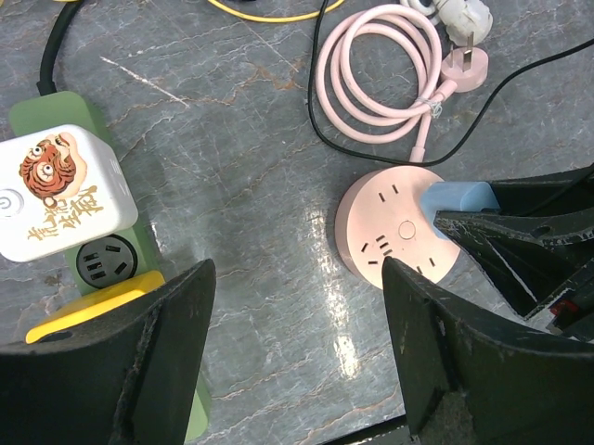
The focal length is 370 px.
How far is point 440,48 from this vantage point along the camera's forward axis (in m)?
0.288

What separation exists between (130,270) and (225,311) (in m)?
0.079

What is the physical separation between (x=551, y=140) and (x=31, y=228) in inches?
16.27

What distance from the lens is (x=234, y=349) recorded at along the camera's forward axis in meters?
0.286

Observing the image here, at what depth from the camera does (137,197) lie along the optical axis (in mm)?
266

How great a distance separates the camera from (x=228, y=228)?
28.1 centimetres

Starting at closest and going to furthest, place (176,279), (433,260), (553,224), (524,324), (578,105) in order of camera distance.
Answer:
(176,279) < (553,224) < (433,260) < (524,324) < (578,105)

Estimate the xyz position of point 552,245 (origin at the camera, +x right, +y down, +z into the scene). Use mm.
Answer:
(114, 10, 164)

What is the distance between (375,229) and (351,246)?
0.075 ft

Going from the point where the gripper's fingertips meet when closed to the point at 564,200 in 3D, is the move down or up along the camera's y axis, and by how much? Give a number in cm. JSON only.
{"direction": "up", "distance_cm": 3.1}

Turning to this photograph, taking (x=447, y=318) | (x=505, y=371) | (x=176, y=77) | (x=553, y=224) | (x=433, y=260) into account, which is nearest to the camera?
(x=505, y=371)

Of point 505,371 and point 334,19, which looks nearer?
point 505,371

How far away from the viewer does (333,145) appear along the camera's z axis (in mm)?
293

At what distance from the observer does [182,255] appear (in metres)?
0.274

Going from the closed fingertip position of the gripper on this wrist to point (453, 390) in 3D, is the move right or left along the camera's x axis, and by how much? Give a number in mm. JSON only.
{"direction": "right", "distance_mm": 35}

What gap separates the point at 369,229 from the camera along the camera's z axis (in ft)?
0.903

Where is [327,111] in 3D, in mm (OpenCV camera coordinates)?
(20, -89, 288)

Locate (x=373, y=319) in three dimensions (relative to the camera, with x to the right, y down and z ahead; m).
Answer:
(0.061, 0.082, 0.311)

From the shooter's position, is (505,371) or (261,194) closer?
(505,371)

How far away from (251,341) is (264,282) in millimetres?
48

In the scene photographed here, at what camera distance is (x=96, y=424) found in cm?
6.7

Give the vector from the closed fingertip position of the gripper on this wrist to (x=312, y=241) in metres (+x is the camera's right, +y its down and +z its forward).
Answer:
(0.010, -0.004, 0.147)

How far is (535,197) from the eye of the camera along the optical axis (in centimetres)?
20.5

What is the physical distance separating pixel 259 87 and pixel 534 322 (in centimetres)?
30.8

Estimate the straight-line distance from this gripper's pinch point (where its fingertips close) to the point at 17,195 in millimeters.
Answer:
138

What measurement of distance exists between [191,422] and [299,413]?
9.1cm

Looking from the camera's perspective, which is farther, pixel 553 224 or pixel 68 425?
pixel 553 224
